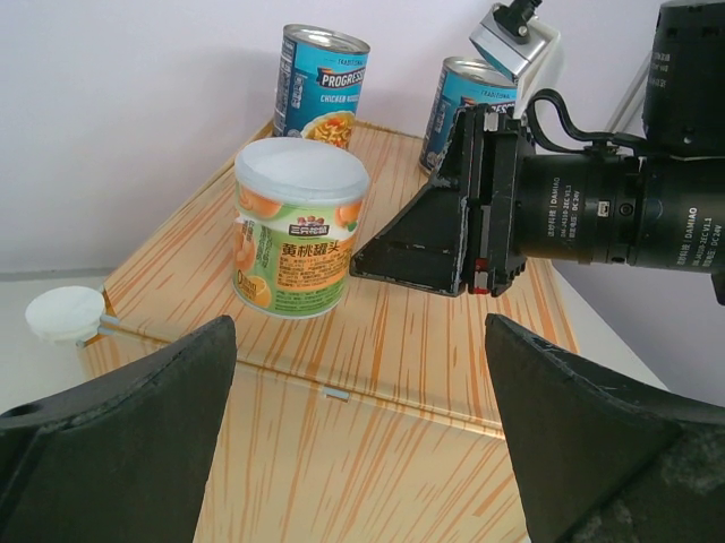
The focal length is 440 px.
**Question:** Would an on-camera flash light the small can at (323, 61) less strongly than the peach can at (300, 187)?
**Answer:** yes

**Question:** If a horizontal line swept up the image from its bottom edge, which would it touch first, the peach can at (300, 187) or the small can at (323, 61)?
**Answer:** the peach can

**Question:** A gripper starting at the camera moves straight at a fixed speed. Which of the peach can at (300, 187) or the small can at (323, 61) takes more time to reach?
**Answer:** the small can

